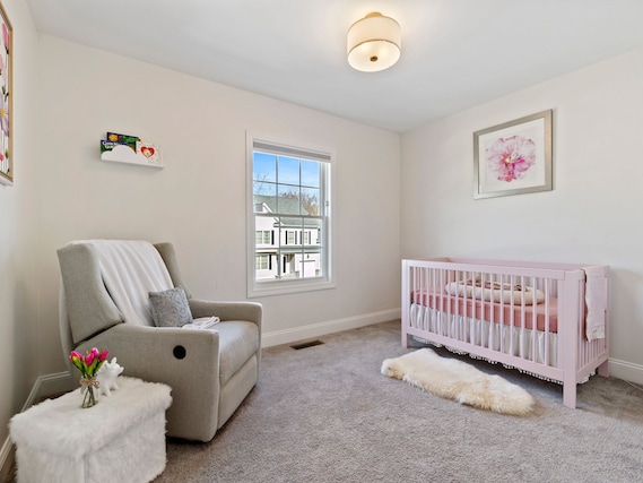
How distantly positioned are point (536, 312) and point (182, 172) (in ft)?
8.92

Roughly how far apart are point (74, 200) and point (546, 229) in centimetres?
356

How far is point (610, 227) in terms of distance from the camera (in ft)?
7.57

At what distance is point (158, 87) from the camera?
97.7 inches

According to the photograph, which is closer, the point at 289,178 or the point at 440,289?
the point at 440,289

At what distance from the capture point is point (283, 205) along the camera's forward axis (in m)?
3.18

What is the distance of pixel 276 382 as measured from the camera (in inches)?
87.2

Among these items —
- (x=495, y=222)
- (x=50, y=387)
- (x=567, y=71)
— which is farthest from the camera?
(x=495, y=222)

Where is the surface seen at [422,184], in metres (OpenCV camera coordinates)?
(1.17, -0.65, 3.71)

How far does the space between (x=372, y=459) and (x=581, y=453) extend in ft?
3.17

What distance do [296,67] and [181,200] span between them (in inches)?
53.7

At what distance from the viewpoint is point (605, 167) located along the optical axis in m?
2.33

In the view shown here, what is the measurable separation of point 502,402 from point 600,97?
2.29 metres

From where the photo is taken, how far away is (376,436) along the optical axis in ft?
5.31

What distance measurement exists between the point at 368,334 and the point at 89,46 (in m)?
3.29

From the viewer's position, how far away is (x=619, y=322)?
229 cm

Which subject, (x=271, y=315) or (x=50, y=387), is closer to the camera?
(x=50, y=387)

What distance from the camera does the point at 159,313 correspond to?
6.15ft

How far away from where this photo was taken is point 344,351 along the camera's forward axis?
2.83m

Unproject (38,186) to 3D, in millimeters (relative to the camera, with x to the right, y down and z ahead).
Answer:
(-1805, -355, 2082)

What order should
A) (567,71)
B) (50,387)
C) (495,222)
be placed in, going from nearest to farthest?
(50,387) < (567,71) < (495,222)

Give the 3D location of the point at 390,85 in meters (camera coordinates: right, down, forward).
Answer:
(0.58, -1.32, 2.71)

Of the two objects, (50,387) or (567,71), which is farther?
(567,71)
